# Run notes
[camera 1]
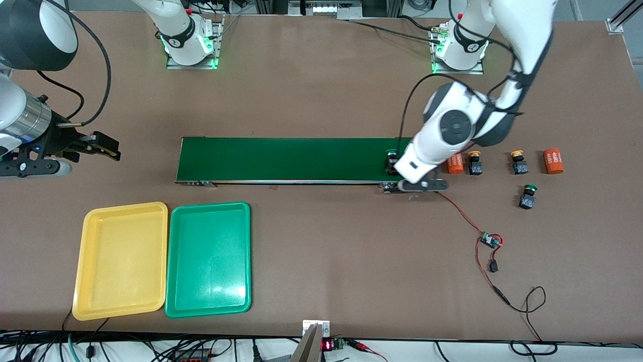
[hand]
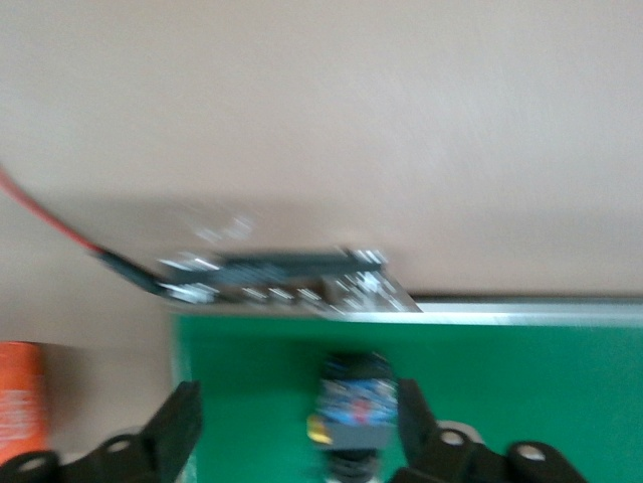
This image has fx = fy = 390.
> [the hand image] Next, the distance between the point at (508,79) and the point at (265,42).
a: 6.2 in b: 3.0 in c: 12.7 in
a: 6.2 in
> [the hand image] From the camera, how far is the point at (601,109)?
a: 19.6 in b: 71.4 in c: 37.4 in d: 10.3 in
d: 10.3 in
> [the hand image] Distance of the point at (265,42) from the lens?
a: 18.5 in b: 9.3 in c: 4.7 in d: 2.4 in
b: 9.3 in
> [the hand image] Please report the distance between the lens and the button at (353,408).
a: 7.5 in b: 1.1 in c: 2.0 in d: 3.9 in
a: 7.5 in
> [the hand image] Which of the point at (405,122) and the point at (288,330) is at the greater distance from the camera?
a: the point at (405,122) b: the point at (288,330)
a: the point at (405,122)
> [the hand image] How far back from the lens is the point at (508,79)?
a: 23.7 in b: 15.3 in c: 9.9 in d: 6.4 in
c: 9.9 in
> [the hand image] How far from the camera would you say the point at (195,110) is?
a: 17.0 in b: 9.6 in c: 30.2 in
b: 9.6 in
